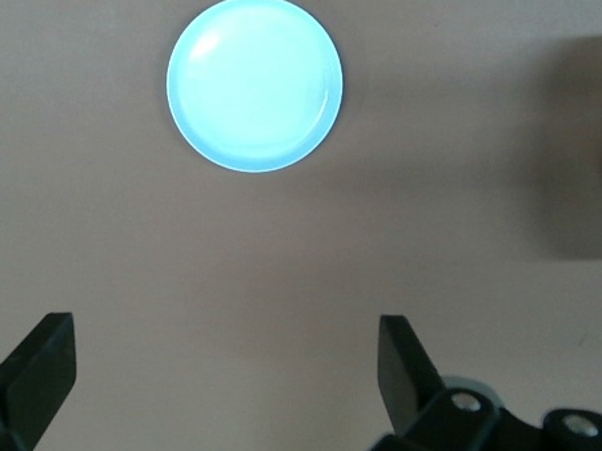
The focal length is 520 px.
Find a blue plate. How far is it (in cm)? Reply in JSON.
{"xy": [256, 77], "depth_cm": 55.6}
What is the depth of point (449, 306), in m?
0.61
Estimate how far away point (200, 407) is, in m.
0.63
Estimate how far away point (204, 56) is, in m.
0.55
